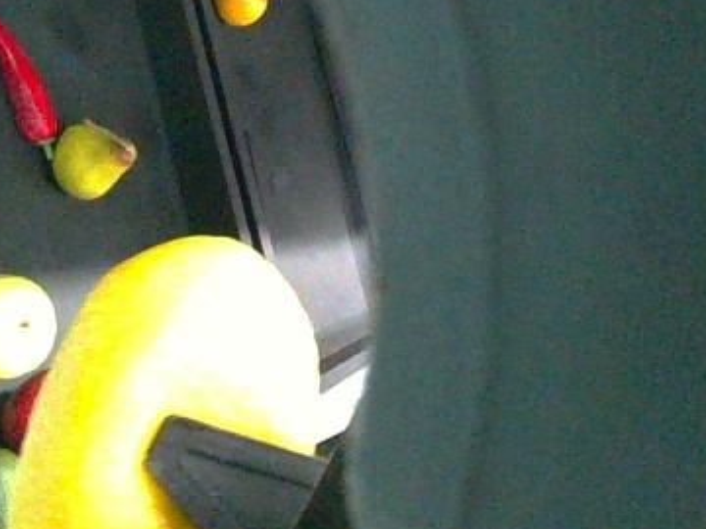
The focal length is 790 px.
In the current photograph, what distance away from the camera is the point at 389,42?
0.06 m

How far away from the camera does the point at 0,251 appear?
0.66 metres

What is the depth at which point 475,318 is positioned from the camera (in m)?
0.07

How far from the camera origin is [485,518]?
2.66 inches

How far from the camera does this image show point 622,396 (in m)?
0.06

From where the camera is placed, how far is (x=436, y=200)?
0.07m

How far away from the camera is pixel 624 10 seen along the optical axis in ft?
0.17

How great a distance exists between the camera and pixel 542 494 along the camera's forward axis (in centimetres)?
6.4

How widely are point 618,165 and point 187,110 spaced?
90.9cm

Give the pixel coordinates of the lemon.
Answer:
(97,453)

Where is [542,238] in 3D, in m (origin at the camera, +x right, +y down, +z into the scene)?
(0.014, -0.002, 0.059)

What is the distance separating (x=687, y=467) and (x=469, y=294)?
21mm

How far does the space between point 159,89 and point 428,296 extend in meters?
0.91

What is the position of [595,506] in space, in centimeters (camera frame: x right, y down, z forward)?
(1.9, 1.9, 6.2)
